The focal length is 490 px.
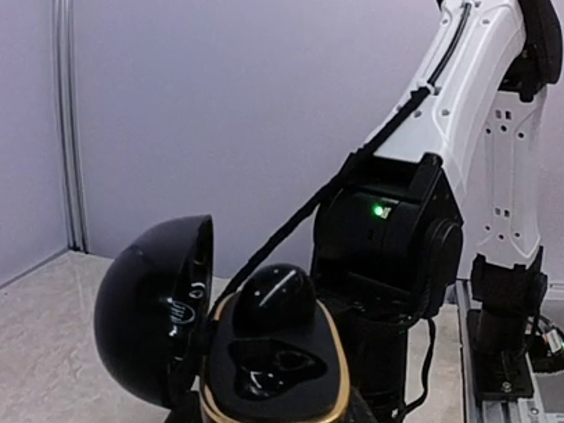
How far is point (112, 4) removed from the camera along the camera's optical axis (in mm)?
801

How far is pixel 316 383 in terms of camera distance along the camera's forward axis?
7.2 cm

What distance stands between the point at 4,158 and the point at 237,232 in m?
0.43

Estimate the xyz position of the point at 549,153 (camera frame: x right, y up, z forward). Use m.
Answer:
(0.416, 0.082, 0.681)

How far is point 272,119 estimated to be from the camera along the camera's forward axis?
0.79 metres

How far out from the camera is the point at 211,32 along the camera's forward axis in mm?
770

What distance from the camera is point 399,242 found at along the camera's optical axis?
25.1 cm

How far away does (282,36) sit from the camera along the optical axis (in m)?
0.74

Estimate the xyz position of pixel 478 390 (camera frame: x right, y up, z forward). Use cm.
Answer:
(21.9, -20.2, 49.5)

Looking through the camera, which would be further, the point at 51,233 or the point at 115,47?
the point at 51,233

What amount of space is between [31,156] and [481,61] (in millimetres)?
788

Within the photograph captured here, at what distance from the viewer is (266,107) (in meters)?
0.78

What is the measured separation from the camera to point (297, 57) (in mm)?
746

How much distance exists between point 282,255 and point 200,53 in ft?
1.22

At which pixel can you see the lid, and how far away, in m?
(151,311), 0.085 m

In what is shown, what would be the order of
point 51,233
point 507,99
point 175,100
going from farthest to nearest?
point 51,233 → point 175,100 → point 507,99

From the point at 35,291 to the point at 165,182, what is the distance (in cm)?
30.7

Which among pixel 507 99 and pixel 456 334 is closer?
pixel 507 99
